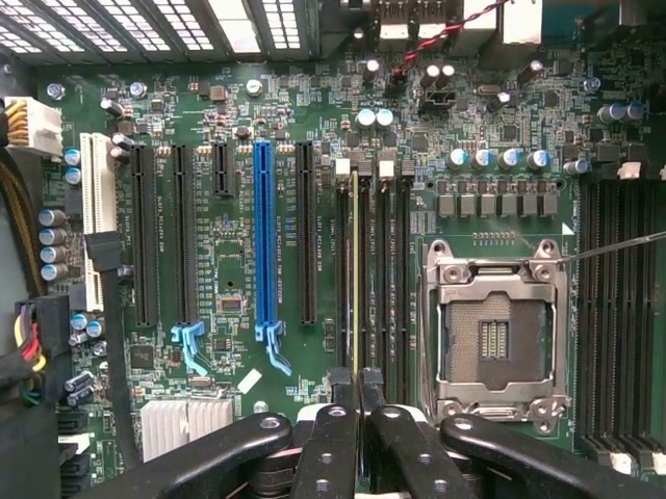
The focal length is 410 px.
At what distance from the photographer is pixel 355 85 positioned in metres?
0.207

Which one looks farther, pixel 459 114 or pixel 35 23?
pixel 459 114

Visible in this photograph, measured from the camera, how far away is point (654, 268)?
21.0 cm

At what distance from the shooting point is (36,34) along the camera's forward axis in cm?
17.6

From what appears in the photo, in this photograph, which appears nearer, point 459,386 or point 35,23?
point 35,23

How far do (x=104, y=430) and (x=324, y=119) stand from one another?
201 millimetres

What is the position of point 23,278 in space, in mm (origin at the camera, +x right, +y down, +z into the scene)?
(-157, 12, 206)

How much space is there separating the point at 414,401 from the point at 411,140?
0.442 ft

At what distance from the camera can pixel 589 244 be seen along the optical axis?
20.9 cm

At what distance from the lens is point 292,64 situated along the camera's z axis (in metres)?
0.207

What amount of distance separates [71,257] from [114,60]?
10.2 cm

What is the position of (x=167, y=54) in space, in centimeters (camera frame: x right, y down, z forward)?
(-8.0, -9.7, 19.8)

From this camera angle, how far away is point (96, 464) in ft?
0.710

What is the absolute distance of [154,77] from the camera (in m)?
0.207

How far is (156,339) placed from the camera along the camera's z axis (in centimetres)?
21.3

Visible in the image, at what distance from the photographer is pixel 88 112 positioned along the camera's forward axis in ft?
0.680

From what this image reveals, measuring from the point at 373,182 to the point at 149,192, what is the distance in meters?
0.113

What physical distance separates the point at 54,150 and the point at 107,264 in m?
0.066

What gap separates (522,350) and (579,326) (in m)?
0.033

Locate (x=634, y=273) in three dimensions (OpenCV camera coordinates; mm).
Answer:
(156, 10, 210)
